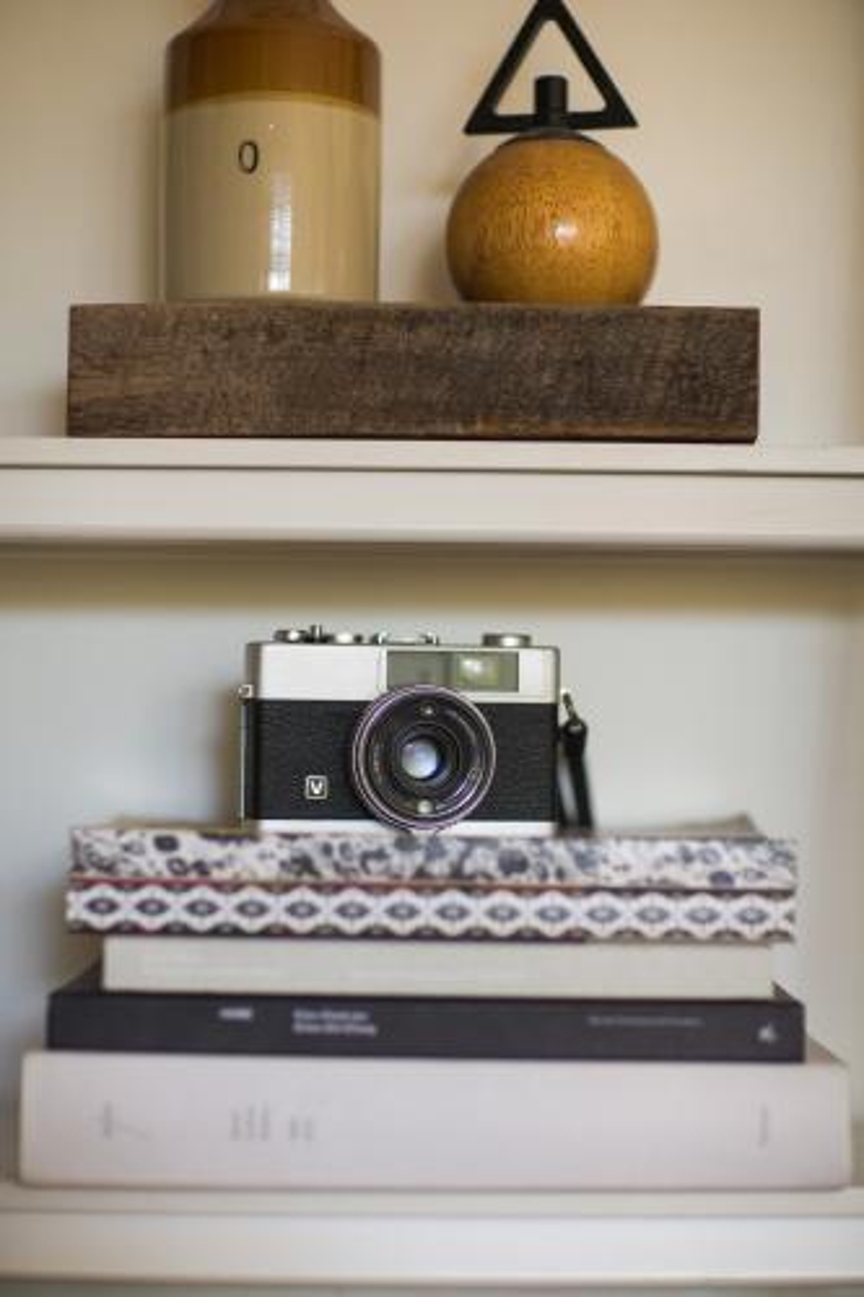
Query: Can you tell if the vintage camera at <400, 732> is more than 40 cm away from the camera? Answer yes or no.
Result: yes
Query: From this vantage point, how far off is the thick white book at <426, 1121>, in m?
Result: 0.93 m
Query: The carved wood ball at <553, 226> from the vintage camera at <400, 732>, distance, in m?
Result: 0.20 m
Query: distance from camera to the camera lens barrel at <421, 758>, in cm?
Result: 97 cm
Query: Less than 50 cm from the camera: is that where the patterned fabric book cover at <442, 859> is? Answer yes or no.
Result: no
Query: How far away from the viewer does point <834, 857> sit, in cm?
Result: 110 cm
